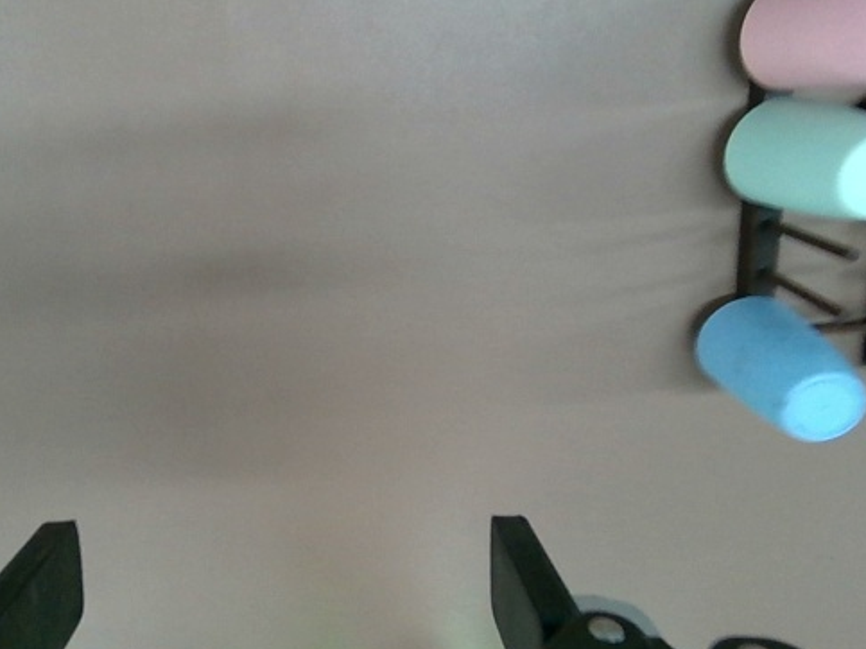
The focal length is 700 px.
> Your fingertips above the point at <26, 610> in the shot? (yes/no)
Yes.
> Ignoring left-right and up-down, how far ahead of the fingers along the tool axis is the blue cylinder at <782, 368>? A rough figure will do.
Estimated 12 in.
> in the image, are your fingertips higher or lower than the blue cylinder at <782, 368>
The fingertips are lower in the image.
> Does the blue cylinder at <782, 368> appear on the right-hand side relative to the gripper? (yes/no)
Yes.
